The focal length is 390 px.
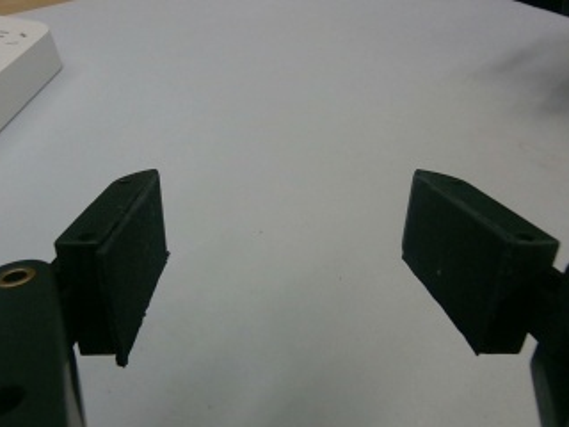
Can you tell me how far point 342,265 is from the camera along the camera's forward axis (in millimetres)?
208

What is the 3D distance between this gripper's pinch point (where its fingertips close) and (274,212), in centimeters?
12.0

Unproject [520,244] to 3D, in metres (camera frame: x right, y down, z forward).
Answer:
(0.044, 0.006, 0.075)

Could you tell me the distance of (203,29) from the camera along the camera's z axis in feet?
1.244

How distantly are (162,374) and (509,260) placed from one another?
0.451ft

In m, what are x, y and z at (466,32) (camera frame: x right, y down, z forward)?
(0.203, -0.202, 0.444)

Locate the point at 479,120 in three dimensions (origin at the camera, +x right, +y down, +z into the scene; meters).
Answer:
(0.157, -0.076, 0.323)

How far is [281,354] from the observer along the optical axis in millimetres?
171

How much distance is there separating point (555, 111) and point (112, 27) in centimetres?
40.8

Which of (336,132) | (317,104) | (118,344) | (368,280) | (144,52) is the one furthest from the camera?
(144,52)

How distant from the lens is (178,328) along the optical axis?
17.3 cm

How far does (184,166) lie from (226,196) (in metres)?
0.039

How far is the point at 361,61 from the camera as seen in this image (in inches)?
14.66

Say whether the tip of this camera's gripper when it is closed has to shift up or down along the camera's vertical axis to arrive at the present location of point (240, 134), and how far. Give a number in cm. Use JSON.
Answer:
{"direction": "up", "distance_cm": 5.2}

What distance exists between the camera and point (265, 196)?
0.772ft

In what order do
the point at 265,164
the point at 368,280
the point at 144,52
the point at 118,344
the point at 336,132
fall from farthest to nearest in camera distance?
1. the point at 144,52
2. the point at 336,132
3. the point at 265,164
4. the point at 368,280
5. the point at 118,344

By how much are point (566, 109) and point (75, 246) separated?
40.9cm

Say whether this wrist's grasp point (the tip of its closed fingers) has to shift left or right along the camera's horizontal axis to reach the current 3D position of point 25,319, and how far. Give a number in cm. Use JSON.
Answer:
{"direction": "left", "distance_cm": 3.8}

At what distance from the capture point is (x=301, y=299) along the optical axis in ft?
0.625

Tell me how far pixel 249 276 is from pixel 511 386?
0.126 meters

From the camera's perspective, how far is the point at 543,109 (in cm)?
34.5

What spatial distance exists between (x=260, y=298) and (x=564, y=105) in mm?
334

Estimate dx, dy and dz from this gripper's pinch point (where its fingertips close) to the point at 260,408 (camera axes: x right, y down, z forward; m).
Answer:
(-0.007, 0.083, 0.047)

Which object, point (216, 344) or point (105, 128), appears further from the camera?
point (105, 128)

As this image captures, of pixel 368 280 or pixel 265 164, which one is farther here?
pixel 265 164

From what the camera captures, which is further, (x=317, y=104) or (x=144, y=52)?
(x=144, y=52)

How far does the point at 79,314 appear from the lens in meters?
0.073
